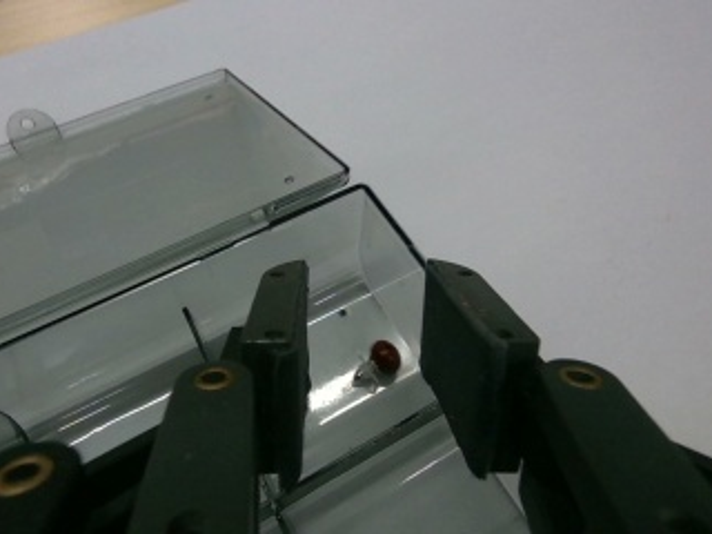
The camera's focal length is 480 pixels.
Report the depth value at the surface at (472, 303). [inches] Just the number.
3.4
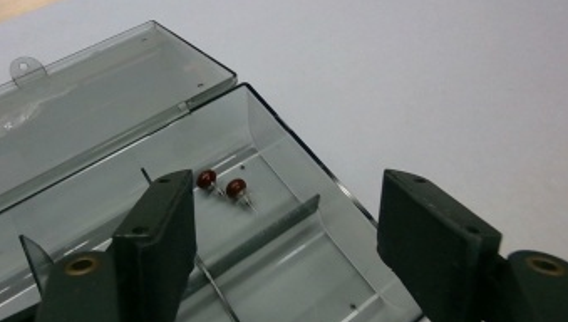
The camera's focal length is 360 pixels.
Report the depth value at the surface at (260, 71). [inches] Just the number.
9.6
